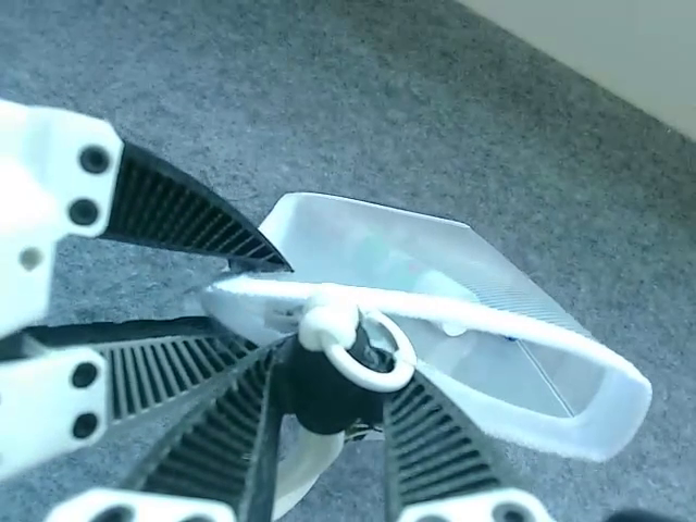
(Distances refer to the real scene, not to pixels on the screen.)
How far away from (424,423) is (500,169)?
31.0 centimetres

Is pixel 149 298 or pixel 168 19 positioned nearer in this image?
pixel 149 298

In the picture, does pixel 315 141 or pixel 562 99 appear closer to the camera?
pixel 315 141

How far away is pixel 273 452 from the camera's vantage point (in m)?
0.092

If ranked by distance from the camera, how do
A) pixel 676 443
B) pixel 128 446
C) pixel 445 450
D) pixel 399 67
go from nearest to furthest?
1. pixel 445 450
2. pixel 128 446
3. pixel 676 443
4. pixel 399 67

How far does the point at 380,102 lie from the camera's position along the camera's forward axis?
36.9 centimetres

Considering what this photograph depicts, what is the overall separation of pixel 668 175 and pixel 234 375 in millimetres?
423

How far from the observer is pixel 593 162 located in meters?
0.392

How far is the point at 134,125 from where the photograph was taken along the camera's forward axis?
12.50 inches

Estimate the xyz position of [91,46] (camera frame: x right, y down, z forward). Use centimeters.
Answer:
(-18.4, -14.7, 33.6)

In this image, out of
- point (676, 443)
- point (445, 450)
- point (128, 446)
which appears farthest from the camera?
point (676, 443)

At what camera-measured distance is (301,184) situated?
326mm

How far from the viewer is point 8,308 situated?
3.21 inches

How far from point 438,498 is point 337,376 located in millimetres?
30

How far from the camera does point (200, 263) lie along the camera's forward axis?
0.289 m

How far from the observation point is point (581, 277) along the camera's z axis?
0.344m

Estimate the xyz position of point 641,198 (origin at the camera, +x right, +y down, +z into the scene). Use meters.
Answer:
(0.220, -0.050, 0.387)

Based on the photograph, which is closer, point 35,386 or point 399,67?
point 35,386

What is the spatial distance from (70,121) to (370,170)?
26.4cm

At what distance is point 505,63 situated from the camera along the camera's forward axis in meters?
0.416

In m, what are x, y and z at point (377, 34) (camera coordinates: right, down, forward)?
(0.013, -0.184, 0.398)

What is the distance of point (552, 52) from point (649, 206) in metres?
0.158

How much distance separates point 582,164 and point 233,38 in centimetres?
28.4
